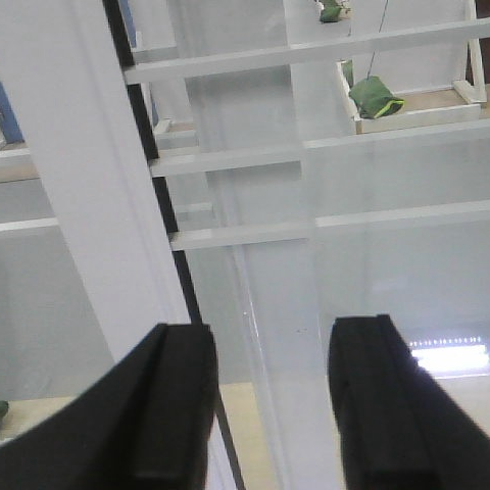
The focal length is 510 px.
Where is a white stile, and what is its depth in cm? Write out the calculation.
Location: (69, 153)
Opposite edges: (42, 182), (142, 153)
Span in pixels = sqrt((142 - 42)^2 + (182 - 153)^2) = 104 px
Actual span: about 7.3 cm
Distance = focal length * actual span / span in pixels = 510 * 7.3 / 104 = 35.8 cm
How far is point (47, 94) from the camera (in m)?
0.341
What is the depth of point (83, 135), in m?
0.361
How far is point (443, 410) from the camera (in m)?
0.082
